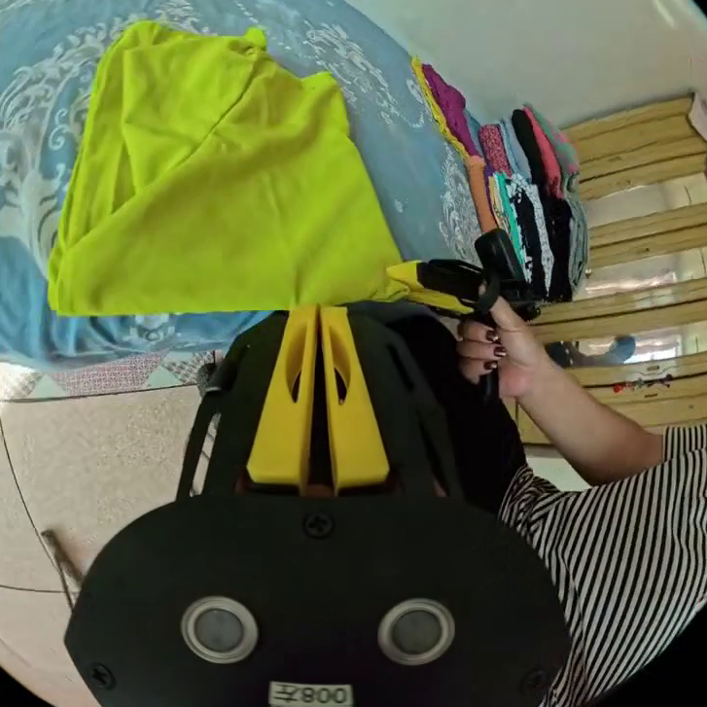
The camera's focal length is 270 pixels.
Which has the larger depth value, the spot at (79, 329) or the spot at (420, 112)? the spot at (420, 112)
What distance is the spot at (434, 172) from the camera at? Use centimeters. approximately 91.0 centimeters
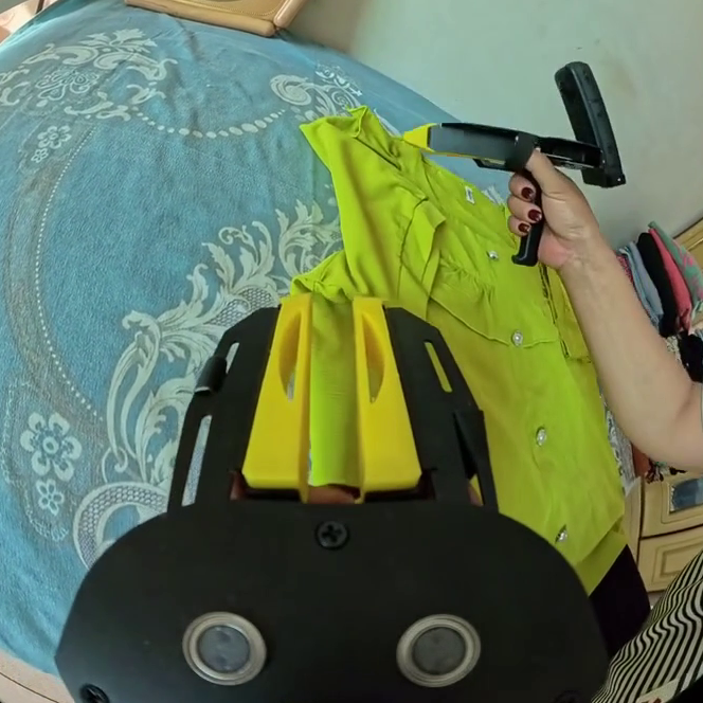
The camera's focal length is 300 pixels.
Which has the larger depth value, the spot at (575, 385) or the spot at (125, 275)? the spot at (575, 385)
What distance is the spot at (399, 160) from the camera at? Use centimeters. approximately 59.1 centimeters
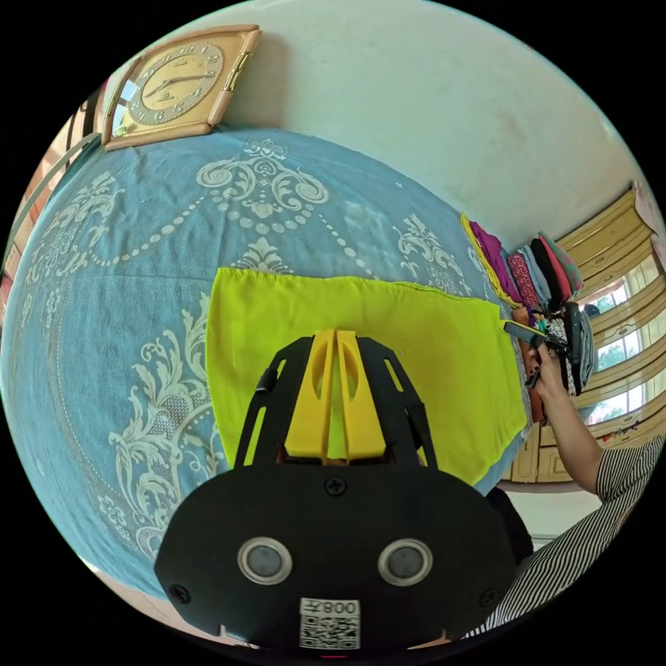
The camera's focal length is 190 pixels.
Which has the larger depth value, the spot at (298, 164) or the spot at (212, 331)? the spot at (298, 164)
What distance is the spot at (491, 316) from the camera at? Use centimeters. approximately 66.7 centimeters
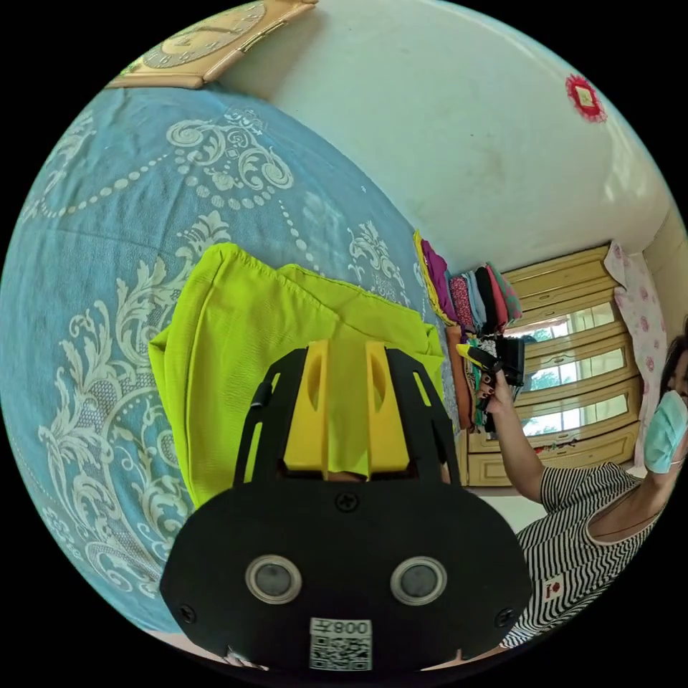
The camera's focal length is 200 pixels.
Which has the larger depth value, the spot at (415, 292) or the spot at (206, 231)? the spot at (415, 292)
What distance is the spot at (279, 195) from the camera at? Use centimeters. approximately 42.6 centimeters
